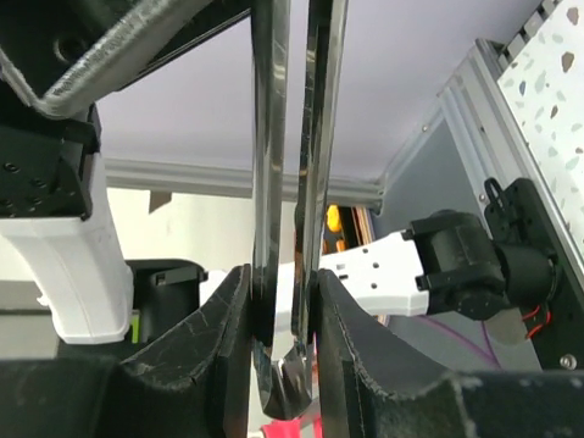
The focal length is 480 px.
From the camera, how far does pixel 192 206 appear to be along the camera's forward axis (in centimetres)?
268.4

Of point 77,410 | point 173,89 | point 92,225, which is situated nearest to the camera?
point 77,410

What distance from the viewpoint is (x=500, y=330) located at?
52.0 centimetres

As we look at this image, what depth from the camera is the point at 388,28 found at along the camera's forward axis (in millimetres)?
560

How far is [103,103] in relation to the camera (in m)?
0.61

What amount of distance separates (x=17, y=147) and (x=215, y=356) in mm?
172

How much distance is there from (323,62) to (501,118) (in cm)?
51.2

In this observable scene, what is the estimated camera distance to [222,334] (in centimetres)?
9.0

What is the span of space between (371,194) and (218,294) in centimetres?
70.1

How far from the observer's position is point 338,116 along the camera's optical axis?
2.224 ft

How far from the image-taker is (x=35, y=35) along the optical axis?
0.09 m

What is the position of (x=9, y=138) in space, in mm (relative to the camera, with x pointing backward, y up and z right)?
(-200, 34, -119)

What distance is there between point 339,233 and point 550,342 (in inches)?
16.90

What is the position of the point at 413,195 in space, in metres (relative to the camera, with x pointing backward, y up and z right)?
(-0.710, 0.034, 0.180)

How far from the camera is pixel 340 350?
0.09 meters

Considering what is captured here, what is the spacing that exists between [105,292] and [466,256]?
28.3cm

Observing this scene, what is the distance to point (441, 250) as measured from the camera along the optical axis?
405 mm

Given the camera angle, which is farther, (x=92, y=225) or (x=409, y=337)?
(x=409, y=337)

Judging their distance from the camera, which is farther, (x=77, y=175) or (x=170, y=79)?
(x=170, y=79)

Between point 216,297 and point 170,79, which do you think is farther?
point 170,79

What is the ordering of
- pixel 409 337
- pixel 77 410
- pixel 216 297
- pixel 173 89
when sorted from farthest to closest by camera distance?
1. pixel 409 337
2. pixel 173 89
3. pixel 216 297
4. pixel 77 410

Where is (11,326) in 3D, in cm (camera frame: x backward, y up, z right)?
(-244.4, -55.3, -144.5)

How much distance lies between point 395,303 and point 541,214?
19.1 centimetres
